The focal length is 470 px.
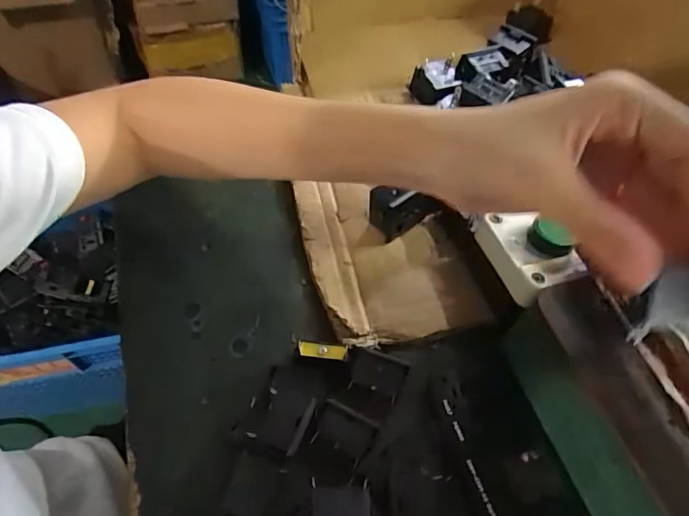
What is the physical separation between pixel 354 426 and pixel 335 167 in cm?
15.1

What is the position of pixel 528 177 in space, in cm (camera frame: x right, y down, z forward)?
(7.3, -3.2, 19.1)

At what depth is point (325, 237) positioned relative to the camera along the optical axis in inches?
14.18

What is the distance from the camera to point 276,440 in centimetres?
25.7

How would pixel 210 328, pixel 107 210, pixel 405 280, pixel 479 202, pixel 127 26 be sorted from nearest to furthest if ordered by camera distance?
pixel 479 202
pixel 210 328
pixel 405 280
pixel 107 210
pixel 127 26

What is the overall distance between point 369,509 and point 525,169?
0.18 meters

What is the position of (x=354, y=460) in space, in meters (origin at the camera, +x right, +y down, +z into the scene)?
(0.006, 0.118, 0.272)

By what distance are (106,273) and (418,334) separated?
2.624 ft

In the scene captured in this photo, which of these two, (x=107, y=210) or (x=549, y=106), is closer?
(x=549, y=106)

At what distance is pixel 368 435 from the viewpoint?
277 mm

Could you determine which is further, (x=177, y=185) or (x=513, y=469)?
(x=177, y=185)

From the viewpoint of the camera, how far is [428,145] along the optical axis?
0.737 feet

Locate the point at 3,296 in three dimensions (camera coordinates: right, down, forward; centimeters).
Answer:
(-64.4, 7.3, 87.3)

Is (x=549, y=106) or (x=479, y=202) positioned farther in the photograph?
(x=479, y=202)

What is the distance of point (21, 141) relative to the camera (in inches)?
9.24

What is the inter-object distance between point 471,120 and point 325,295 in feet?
0.55

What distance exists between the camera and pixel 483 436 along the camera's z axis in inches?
11.13

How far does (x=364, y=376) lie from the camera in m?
0.30

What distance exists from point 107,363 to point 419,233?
676 millimetres

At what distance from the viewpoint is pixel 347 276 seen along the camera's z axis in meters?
0.35

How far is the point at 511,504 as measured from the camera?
10.53 inches

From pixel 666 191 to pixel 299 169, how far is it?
176 millimetres

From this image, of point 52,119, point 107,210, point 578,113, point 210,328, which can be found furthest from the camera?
point 107,210
